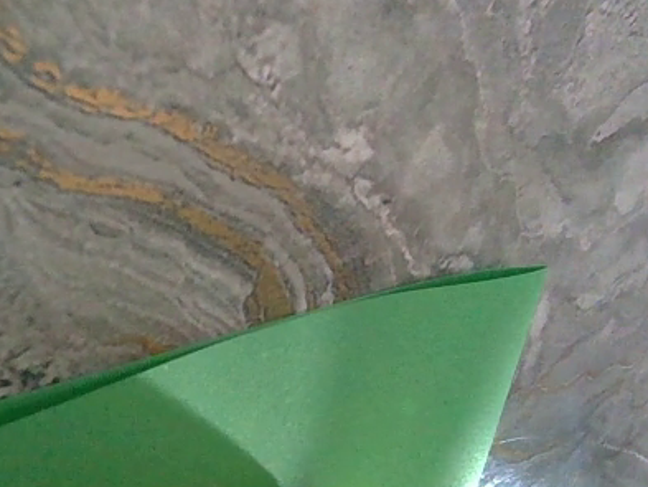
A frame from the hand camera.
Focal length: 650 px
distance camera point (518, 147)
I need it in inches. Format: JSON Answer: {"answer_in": 3.8}
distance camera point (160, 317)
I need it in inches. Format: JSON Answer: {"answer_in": 2.5}
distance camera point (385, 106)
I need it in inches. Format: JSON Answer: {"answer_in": 2.9}
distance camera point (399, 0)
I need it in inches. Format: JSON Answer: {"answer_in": 2.8}
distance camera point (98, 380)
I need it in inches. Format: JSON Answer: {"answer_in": 2.4}
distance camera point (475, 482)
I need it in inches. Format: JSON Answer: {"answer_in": 4.9}
